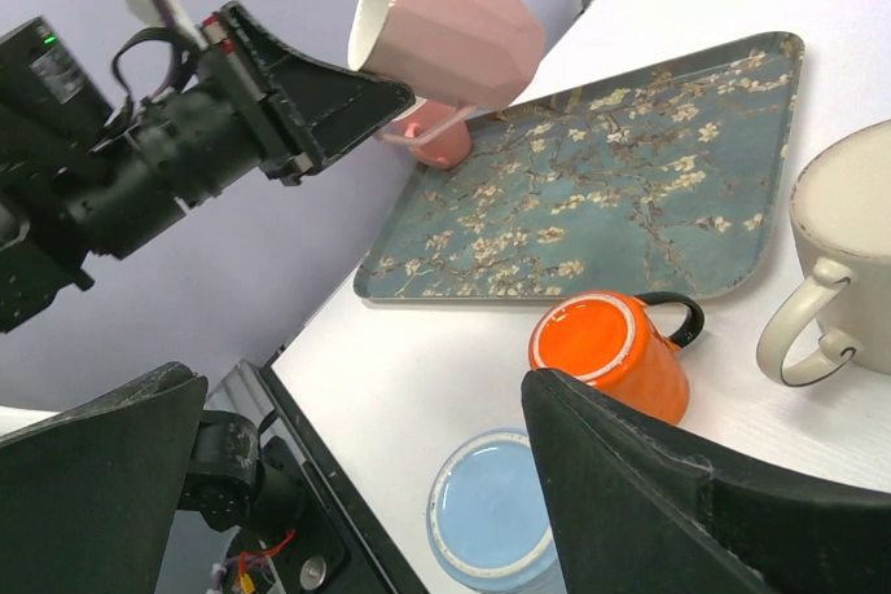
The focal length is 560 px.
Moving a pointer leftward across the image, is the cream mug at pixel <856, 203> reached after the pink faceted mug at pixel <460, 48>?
no
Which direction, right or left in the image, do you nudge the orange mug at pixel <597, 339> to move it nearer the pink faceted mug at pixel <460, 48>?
left
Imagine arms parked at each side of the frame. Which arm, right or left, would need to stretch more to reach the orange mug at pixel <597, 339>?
left
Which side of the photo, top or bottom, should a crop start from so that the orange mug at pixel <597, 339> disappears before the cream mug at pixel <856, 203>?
bottom
